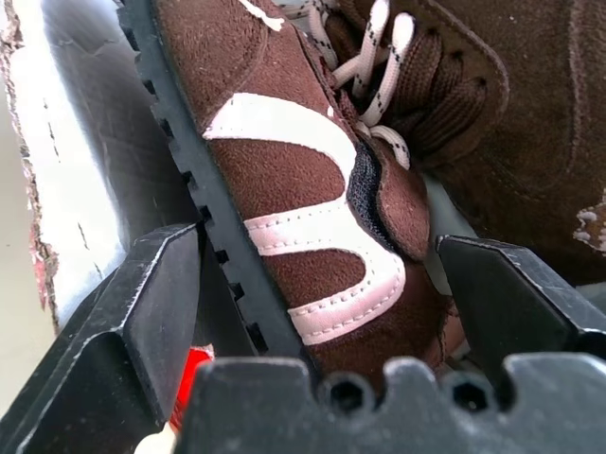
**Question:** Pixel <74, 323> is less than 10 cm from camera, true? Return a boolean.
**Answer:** true

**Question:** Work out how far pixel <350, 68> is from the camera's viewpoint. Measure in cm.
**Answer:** 12.5 cm

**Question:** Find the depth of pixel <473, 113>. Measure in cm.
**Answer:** 11.1 cm

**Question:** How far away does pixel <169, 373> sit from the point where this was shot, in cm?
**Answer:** 7.3 cm

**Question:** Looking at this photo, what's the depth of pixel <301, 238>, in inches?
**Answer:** 3.8 in

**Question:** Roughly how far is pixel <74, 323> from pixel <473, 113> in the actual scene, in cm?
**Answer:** 11.4 cm

